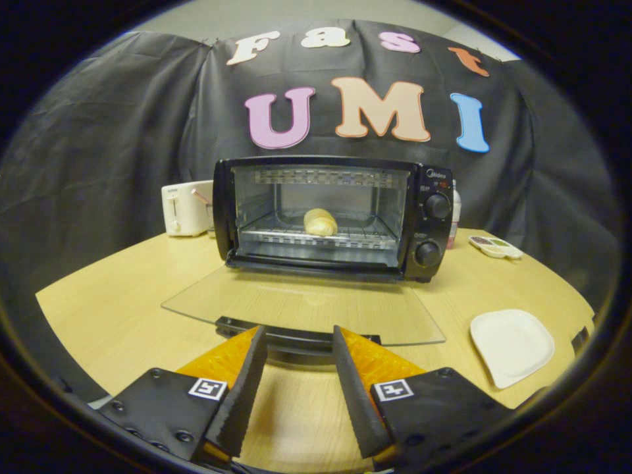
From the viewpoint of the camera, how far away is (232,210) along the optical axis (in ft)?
1.013

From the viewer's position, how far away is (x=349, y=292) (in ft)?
0.992

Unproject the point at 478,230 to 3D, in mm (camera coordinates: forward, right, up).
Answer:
(706, 671, 42)

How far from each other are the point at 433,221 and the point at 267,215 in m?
0.325

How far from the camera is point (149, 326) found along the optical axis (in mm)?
190

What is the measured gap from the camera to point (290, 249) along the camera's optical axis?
0.358 m

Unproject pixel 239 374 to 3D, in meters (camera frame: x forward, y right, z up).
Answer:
(0.076, -0.035, -0.072)

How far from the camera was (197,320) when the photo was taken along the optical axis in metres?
0.222

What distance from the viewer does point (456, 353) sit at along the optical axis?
166 millimetres

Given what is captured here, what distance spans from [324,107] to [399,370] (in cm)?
87.4

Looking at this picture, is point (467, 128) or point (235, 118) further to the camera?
point (235, 118)

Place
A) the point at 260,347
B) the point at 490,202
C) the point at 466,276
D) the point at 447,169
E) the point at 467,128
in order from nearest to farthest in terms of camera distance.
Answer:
1. the point at 260,347
2. the point at 447,169
3. the point at 466,276
4. the point at 467,128
5. the point at 490,202

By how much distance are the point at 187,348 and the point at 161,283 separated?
0.181 metres

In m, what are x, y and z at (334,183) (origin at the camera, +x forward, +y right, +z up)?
(0.345, 0.031, 0.102)

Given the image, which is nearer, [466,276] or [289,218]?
[466,276]

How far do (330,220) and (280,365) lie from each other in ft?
0.773

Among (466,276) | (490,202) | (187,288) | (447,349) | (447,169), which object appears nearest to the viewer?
(447,349)

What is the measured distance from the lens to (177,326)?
203 millimetres

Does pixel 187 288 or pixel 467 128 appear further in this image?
pixel 467 128

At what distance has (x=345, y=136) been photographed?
70.6 centimetres

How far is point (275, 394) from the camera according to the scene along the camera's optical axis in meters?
0.137

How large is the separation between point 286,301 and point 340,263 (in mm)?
102

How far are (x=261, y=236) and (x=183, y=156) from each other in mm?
843
